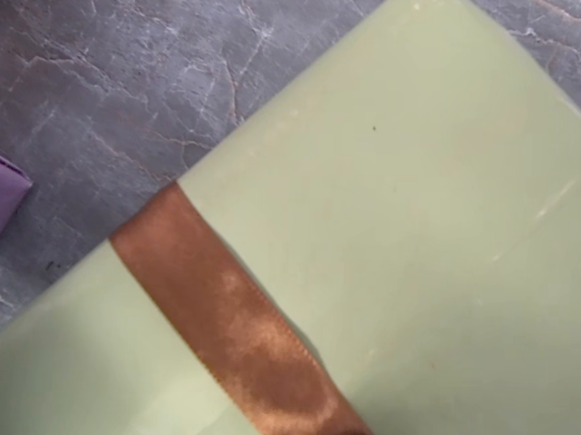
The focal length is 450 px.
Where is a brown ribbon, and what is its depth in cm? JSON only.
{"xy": [203, 290], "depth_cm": 10.3}
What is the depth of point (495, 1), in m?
0.190
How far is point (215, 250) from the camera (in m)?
0.105
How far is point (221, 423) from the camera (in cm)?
9.8
